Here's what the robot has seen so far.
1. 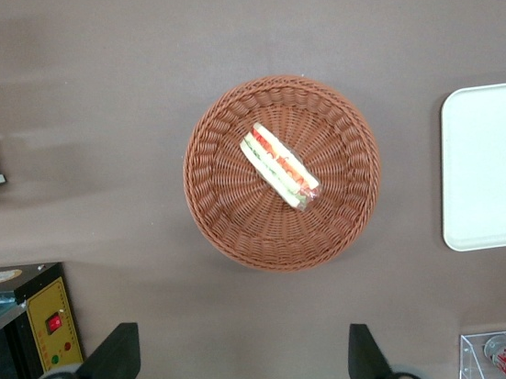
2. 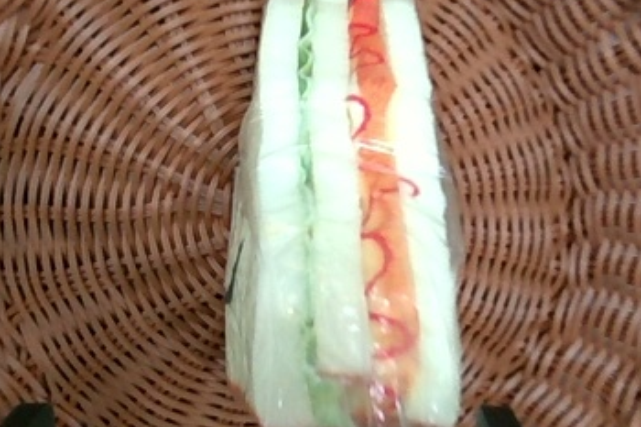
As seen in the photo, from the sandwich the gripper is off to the left.
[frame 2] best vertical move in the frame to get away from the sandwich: down
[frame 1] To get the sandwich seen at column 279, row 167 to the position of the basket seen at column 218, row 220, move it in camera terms 97 millimetres to the left, 74 millimetres down and 86 millimetres forward.
